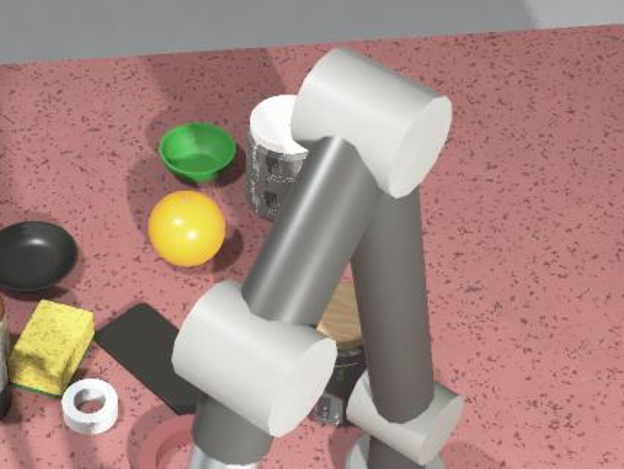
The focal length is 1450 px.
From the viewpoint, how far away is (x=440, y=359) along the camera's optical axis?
1495mm

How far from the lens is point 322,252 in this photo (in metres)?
0.901

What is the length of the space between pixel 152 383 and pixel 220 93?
1.507 feet

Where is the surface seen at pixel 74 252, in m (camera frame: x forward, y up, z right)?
(1.545, -0.019, -0.253)

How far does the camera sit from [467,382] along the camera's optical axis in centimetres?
147.5

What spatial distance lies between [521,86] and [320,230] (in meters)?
0.954

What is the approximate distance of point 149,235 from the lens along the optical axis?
5.088 ft

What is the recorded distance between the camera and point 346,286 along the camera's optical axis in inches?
54.45

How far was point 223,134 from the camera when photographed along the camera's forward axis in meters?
1.674

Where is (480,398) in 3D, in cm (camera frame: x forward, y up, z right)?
(146.2, -16.4, 16.8)

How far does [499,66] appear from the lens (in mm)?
1830

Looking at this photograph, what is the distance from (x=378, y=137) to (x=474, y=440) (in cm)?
60.0

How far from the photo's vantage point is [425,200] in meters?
1.657

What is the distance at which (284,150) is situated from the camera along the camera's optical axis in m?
1.542

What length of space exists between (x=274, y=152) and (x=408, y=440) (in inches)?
16.19

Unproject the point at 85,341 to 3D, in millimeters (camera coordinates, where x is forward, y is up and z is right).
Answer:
(1459, -108, -229)
